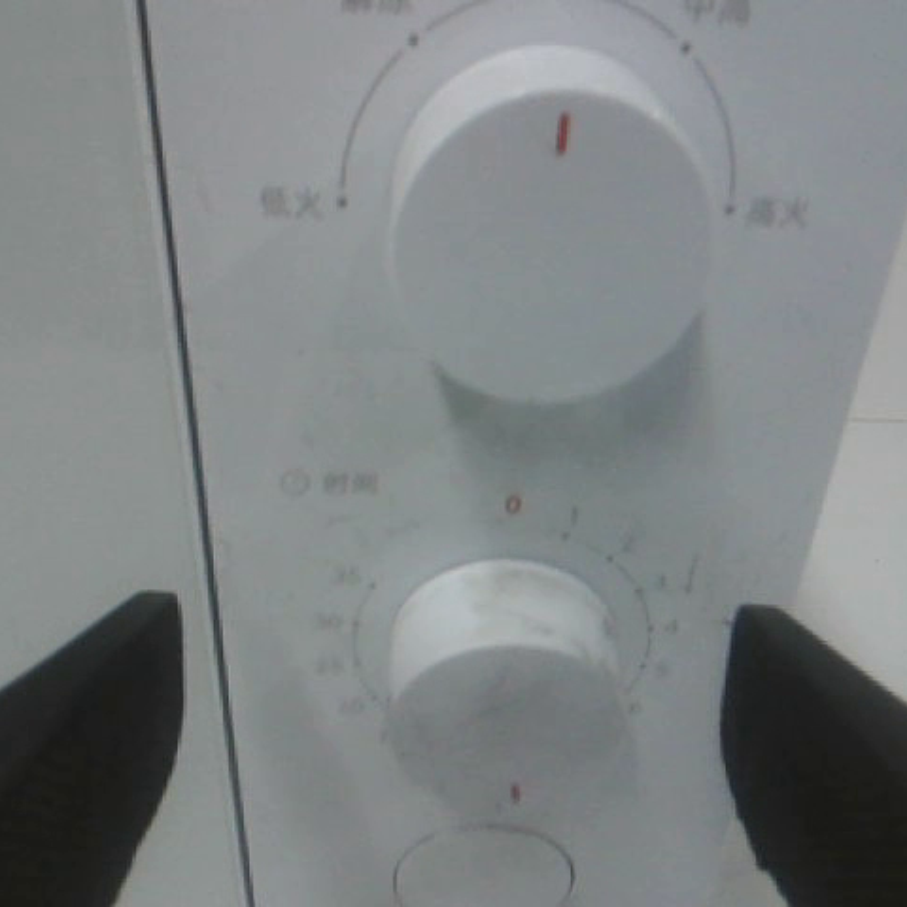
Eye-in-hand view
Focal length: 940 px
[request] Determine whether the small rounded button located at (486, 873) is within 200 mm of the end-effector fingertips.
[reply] yes
